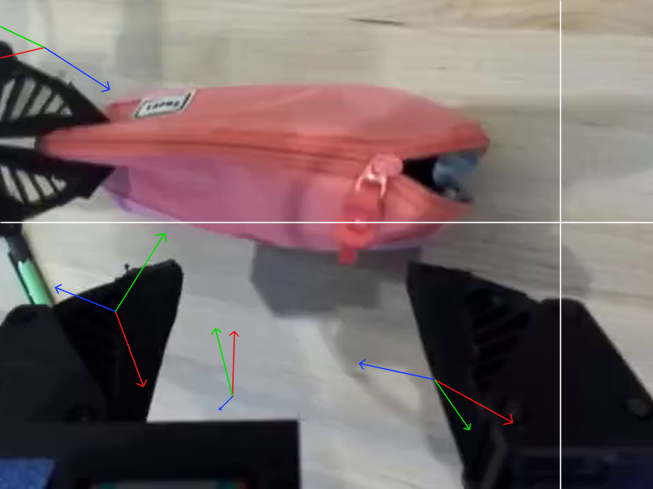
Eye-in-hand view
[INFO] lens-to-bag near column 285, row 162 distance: 22.2 centimetres
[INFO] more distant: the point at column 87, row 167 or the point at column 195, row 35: the point at column 195, row 35
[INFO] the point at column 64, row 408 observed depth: 10.5 centimetres
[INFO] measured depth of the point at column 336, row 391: 32.2 centimetres
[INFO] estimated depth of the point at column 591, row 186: 27.6 centimetres
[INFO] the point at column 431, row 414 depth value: 31.1 centimetres
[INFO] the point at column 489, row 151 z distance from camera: 28.4 centimetres
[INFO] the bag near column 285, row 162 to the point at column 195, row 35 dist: 14.5 centimetres
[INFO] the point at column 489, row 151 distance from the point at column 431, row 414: 16.1 centimetres
